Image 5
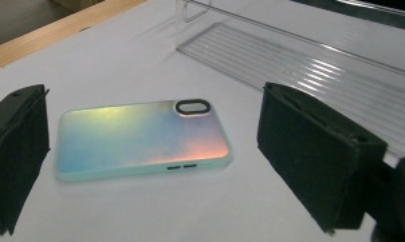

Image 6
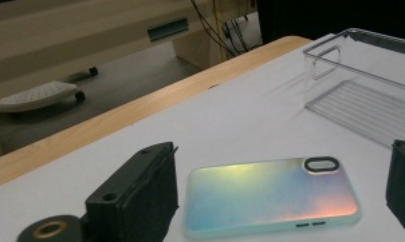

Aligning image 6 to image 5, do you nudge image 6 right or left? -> left
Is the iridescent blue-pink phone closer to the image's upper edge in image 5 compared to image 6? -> yes
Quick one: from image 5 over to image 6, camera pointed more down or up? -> up
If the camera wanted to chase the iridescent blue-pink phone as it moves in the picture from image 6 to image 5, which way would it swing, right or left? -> left
